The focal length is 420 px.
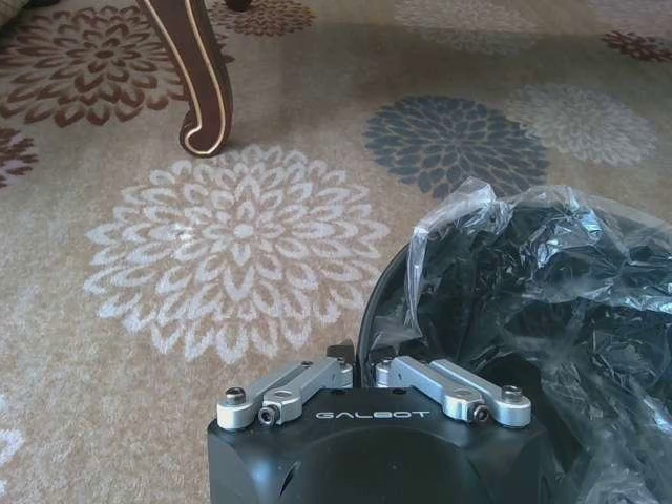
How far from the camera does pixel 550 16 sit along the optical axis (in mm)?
1365

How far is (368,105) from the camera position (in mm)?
916

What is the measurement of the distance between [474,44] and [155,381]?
1189 mm

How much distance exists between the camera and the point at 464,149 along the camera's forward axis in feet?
2.75

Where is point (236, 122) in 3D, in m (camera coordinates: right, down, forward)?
(-0.206, -0.277, 0.839)

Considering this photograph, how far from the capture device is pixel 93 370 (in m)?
0.49

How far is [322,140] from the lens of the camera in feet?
2.70

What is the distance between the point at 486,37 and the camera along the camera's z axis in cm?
121.6

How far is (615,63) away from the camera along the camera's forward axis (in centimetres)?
116.3

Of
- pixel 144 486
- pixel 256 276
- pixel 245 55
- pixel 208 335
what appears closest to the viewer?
pixel 144 486

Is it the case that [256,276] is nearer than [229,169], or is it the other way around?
[256,276]

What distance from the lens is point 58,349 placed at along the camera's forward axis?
0.50 meters

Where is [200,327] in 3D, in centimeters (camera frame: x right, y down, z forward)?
(-18.0, 8.9, 53.8)

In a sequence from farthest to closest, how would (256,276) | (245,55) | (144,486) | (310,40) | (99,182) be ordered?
(310,40) → (245,55) → (99,182) → (256,276) → (144,486)

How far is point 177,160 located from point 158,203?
11.5 cm

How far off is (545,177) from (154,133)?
75.9cm

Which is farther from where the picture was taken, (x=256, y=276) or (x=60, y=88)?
(x=60, y=88)

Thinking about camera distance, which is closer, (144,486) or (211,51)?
(144,486)

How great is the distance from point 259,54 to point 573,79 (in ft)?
2.68

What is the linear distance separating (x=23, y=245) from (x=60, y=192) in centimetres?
11.5

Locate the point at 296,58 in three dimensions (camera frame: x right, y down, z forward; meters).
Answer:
(-0.105, -0.504, 1.037)

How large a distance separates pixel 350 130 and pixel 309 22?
548 mm

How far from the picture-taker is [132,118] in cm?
82.1
